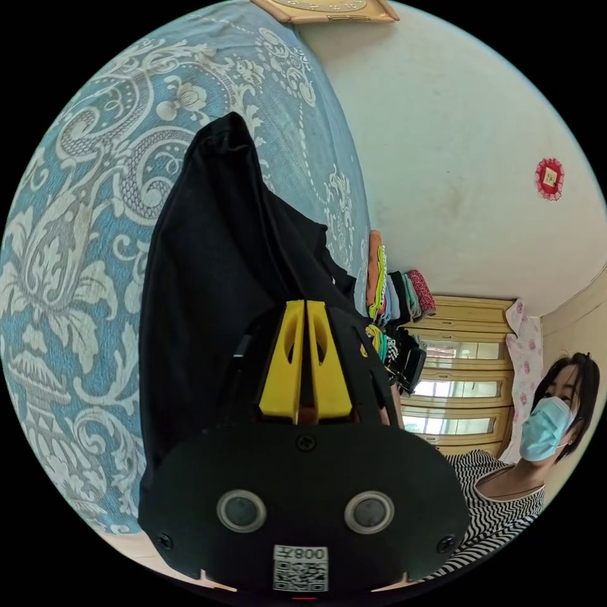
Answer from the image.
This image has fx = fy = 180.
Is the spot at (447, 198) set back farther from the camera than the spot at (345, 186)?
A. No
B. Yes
B
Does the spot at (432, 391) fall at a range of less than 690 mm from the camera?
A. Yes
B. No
B
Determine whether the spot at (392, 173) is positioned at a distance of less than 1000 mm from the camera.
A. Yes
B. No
A
